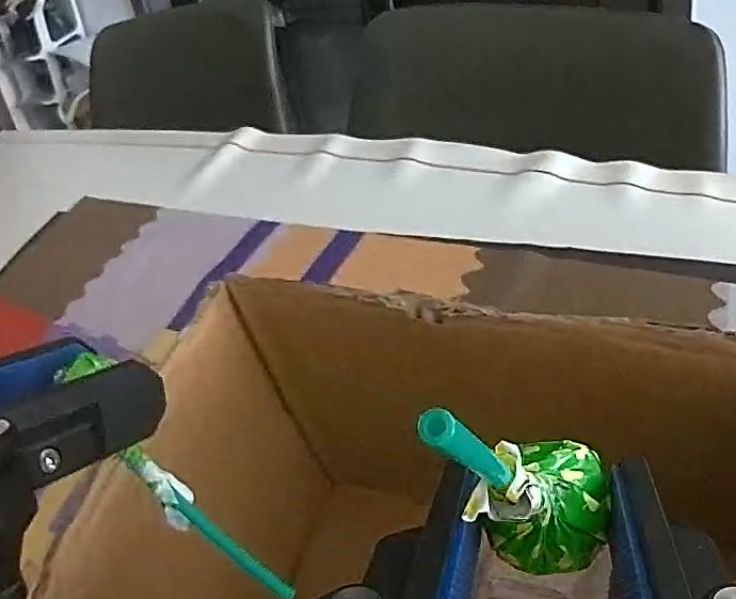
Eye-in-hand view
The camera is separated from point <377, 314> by 22.5 centimeters.
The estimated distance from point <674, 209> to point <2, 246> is 70.7 centimeters.
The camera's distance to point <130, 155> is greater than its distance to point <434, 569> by 68.0 centimeters.
